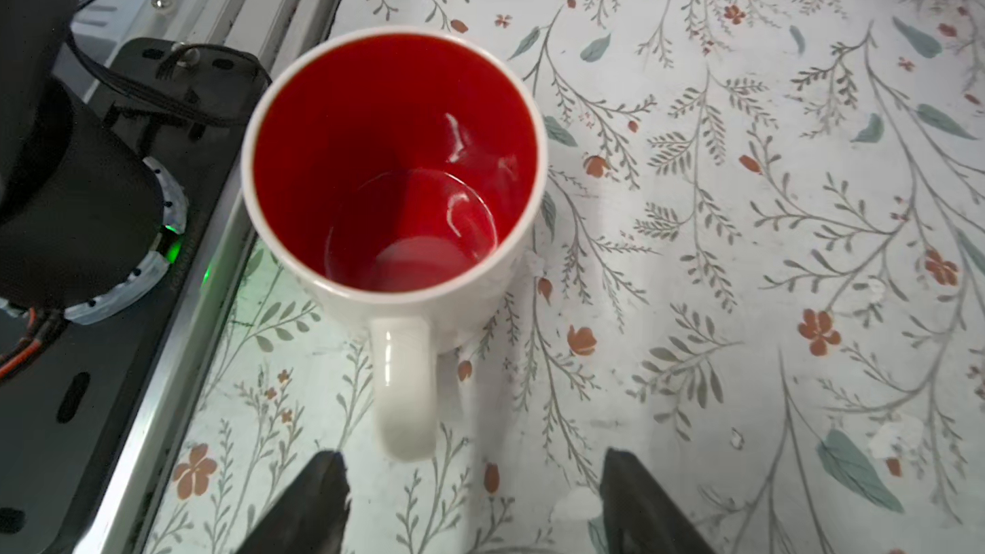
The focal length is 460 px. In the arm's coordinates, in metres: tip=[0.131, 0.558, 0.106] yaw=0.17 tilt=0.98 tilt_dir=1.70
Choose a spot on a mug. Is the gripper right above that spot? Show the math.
Mug: at (395, 139)
Spot straight below the gripper: (456, 482)
Error right in the image ≈ -0.027 m
Error up in the image ≈ 0.113 m
Image right, in the arm's axes = (cos(yaw), sin(yaw)) = (cos(0.17), sin(0.17)) = (0.986, 0.169)
Image up, in the arm's axes = (-sin(yaw), cos(yaw)) = (-0.169, 0.986)
Move = error right × image right + error up × image up = -0.027 × (0.986, 0.169) + 0.113 × (-0.169, 0.986) = (-0.046, 0.107) m
Target = tip + move = (0.131, 0.558) + (-0.046, 0.107) = (0.085, 0.665) m
Length of the move = √((-0.046)² + 0.107²) = 0.116 m
Lined up (within 0.02 m)? 0.116 ≥ 0.02, so no
